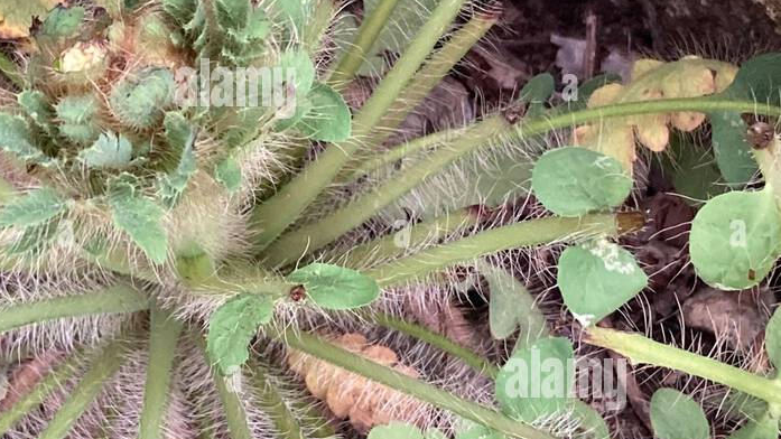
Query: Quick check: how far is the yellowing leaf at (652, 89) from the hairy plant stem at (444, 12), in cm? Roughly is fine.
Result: 6 centimeters
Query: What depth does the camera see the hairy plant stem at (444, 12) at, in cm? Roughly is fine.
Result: 46 centimeters
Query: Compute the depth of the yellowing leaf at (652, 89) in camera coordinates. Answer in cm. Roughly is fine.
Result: 47 centimeters
